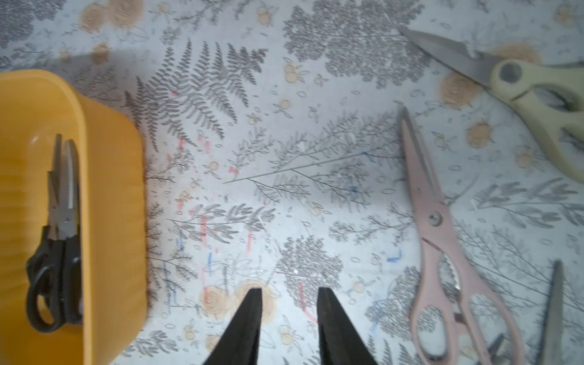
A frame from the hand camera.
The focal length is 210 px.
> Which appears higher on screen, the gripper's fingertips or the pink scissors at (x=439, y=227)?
The pink scissors at (x=439, y=227) is higher in the photo.
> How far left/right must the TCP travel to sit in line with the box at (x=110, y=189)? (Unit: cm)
It's 14.4 cm to the left.
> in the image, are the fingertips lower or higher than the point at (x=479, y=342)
In the image, the fingertips appear higher than the point at (x=479, y=342).
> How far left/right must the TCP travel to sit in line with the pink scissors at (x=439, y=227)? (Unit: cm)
It's 11.9 cm to the right.
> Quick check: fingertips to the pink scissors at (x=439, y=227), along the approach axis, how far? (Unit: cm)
Roughly 7.0 cm ahead of the tips.
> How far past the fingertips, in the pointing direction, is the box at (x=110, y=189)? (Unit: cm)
About 8.0 cm along the axis.
